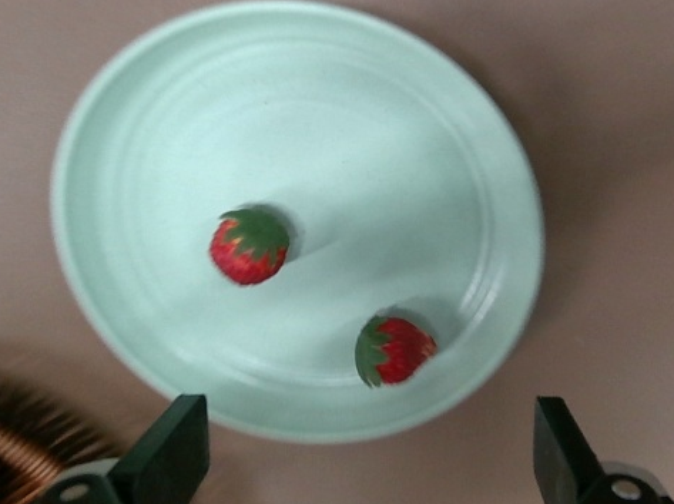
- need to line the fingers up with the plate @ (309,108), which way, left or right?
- Left.
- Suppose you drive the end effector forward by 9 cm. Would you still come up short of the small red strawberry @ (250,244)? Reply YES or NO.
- NO.
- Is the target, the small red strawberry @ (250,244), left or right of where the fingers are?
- Left.
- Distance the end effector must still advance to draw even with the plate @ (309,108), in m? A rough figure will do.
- 0.07 m.
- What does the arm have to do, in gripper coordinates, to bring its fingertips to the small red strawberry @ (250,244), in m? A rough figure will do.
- 0.05 m left; 0.04 m up; 0.06 m forward.
